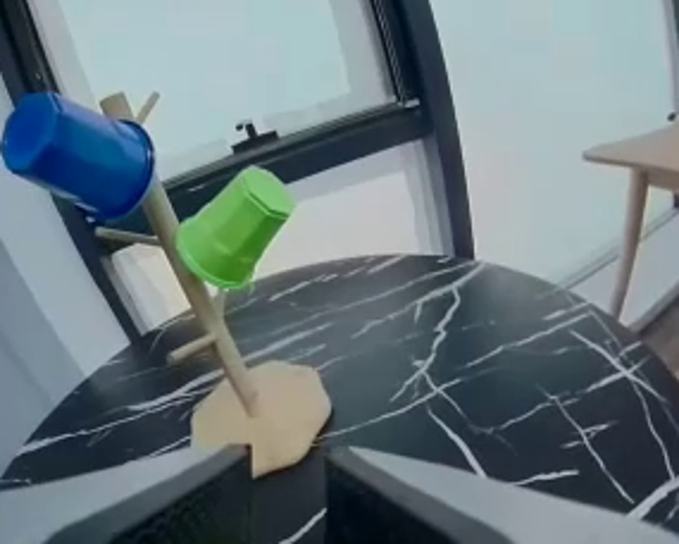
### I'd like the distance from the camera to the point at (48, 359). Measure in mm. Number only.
487

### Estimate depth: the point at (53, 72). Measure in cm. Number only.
58.8

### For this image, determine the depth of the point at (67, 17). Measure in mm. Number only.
580

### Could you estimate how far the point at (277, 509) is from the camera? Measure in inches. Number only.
10.7

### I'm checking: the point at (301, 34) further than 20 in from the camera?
yes

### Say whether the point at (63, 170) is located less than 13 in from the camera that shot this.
yes

